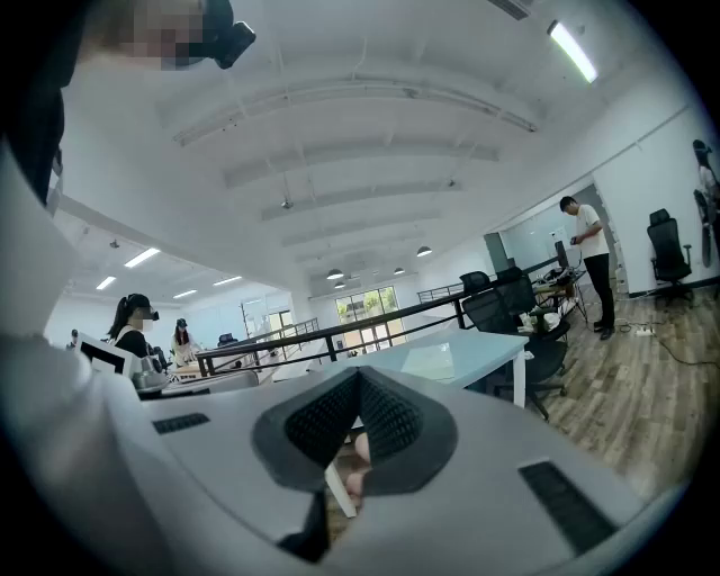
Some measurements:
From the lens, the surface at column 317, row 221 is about four hundred fifty-six centimetres away.
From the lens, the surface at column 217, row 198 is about two hundred thirty-three centimetres away.
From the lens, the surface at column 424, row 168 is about three hundred thirty centimetres away.
